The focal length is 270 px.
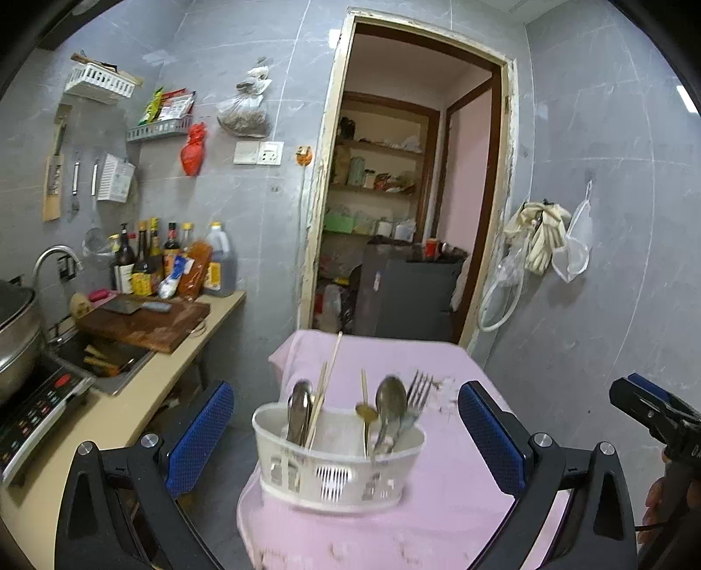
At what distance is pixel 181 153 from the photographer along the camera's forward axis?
2.245 feet

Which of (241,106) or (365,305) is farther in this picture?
(365,305)

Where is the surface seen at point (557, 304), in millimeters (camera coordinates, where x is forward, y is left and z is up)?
(705, -713, 7)

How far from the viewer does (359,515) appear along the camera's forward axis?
262 mm

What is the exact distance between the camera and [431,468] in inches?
13.76

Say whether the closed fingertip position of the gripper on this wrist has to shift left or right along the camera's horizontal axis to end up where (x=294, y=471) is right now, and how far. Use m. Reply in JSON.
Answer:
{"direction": "left", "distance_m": 0.054}

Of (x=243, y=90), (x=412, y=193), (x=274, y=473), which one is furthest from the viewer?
(x=412, y=193)

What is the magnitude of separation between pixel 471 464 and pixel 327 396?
296 millimetres

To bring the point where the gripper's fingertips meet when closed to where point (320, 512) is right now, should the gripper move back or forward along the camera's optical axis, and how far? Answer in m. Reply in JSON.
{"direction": "forward", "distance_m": 0.129}

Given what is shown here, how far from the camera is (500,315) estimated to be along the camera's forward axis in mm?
1003

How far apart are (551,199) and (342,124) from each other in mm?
1711

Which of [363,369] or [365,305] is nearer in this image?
[363,369]

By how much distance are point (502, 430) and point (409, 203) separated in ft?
7.560

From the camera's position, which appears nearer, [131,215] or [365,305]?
[131,215]

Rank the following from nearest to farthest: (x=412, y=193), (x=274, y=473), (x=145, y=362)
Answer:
1. (x=274, y=473)
2. (x=145, y=362)
3. (x=412, y=193)

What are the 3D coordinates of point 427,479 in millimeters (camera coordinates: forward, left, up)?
(329, -120, -258)

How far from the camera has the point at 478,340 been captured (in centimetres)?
106.9

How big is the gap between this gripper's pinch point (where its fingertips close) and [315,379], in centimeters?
43.0

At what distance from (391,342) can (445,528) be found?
519mm

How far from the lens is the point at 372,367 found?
2.024 ft

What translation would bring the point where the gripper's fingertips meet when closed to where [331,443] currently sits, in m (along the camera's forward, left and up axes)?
(0.178, 0.019, -0.138)

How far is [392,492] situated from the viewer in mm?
264

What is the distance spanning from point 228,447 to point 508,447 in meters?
1.315

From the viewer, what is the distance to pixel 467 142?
1404 mm

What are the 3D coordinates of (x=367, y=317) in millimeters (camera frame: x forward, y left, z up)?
(1581, -122, -64)

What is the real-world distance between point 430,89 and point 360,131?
74.0 cm

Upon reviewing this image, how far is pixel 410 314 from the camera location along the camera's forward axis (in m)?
1.411
